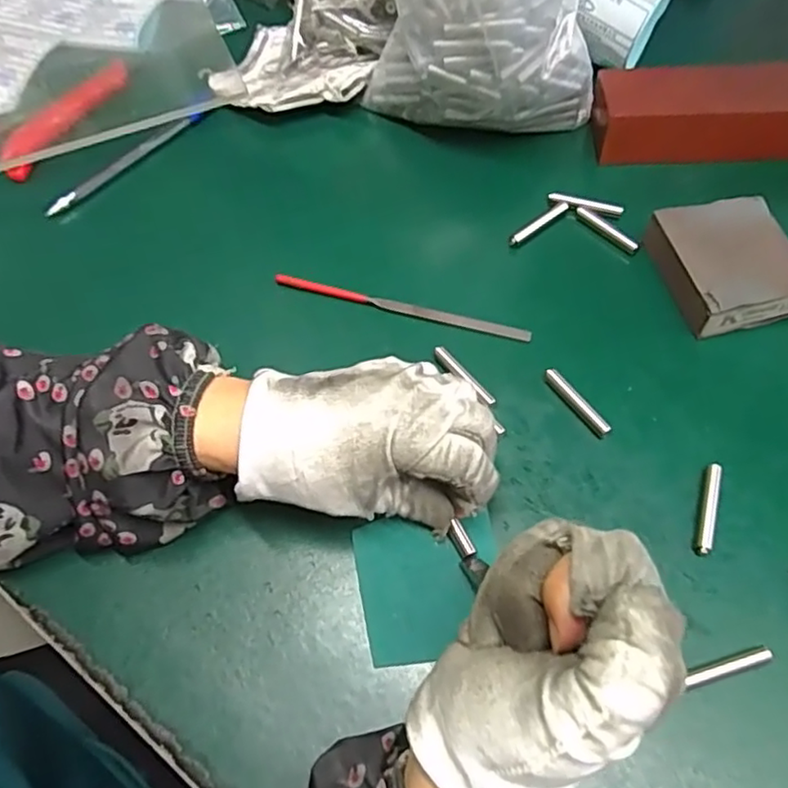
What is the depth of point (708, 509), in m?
0.311
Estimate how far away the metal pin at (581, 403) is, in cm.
34.3
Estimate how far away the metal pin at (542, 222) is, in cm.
40.4
